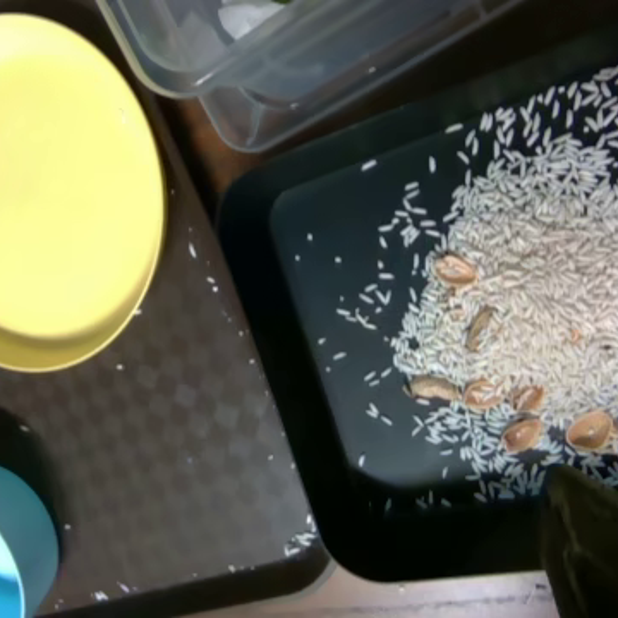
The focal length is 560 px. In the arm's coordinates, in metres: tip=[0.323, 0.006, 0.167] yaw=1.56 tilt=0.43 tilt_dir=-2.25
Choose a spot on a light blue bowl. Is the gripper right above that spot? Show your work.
Light blue bowl: at (16, 563)
Where the gripper would land: (383, 324)
Gap right in the picture ≈ -0.185 m
Gap up in the picture ≈ -0.139 m
Picture right, in the arm's axes = (cos(yaw), sin(yaw)) = (cos(1.56), sin(1.56)) = (0.011, 1.000)
Picture up, in the arm's axes = (-sin(yaw), cos(yaw)) = (-1.000, 0.011)
Move = gap right × picture right + gap up × picture up = -0.185 × (0.011, 1.000) + (-0.139) × (-1.000, 0.011) = (0.137, -0.187) m
Target = tip + move = (0.323, 0.006) + (0.137, -0.187) = (0.460, -0.181) m
Length of the move = √(0.137² + (-0.187)²) = 0.232 m
Lined up (within 0.02 m)? 0.232 ≥ 0.02, so no
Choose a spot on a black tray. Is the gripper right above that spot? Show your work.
Black tray: at (393, 539)
Where the gripper would land: (383, 324)
Gap right in the picture ≈ 0.010 m
Gap up in the picture ≈ -0.102 m
Picture right, in the arm's axes = (cos(yaw), sin(yaw)) = (cos(1.56), sin(1.56)) = (0.011, 1.000)
Picture up, in the arm's axes = (-sin(yaw), cos(yaw)) = (-1.000, 0.011)
Move = gap right × picture right + gap up × picture up = 0.010 × (0.011, 1.000) + (-0.102) × (-1.000, 0.011) = (0.102, 0.009) m
Target = tip + move = (0.323, 0.006) + (0.102, 0.009) = (0.425, 0.015) m
Length of the move = √(0.102² + 0.009²) = 0.102 m
Lined up (within 0.02 m)? 0.102 ≥ 0.02, so no
